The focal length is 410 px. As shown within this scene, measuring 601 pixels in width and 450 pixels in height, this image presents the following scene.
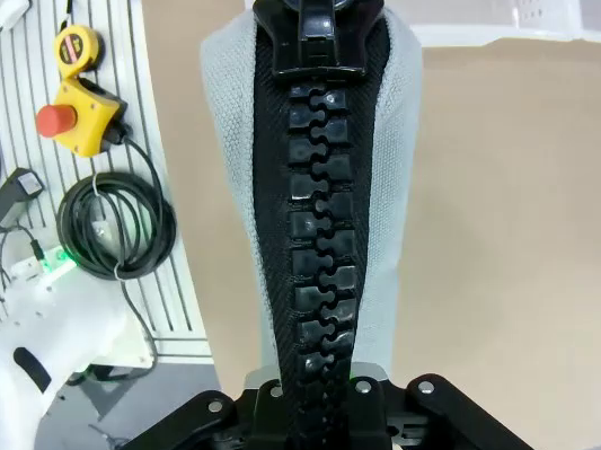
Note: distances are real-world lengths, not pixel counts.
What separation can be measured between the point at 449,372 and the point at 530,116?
0.262m

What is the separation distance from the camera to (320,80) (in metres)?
0.088

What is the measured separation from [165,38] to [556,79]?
1.090 feet

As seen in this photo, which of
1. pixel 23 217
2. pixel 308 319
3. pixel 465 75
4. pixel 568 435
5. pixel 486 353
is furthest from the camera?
pixel 23 217

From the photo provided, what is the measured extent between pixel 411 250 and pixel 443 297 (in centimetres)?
5.8

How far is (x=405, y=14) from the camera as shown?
11.07 inches

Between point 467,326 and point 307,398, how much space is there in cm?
32.4

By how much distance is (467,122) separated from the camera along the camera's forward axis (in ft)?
1.001

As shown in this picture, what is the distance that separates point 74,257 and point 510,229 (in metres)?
0.528

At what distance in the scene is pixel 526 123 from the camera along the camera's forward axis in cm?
29.8

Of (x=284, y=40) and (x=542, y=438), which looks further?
(x=542, y=438)

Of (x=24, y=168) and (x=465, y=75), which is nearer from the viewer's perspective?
(x=465, y=75)

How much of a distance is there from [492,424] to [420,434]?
0.069ft

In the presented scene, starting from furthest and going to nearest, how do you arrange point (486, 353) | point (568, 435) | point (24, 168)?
point (24, 168), point (568, 435), point (486, 353)

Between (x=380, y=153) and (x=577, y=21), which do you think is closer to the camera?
(x=380, y=153)

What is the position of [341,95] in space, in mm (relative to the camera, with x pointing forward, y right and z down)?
(88, 9, -29)

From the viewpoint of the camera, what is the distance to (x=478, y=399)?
1.301 ft

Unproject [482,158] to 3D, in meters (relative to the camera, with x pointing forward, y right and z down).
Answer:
(0.313, 0.150, -0.055)

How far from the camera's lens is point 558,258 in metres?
0.332

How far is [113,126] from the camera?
0.453 metres

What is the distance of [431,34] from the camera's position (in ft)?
0.726

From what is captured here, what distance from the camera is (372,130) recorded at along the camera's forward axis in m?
0.091

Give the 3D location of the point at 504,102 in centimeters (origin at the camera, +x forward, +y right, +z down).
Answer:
(29.5, 16.6, -10.0)
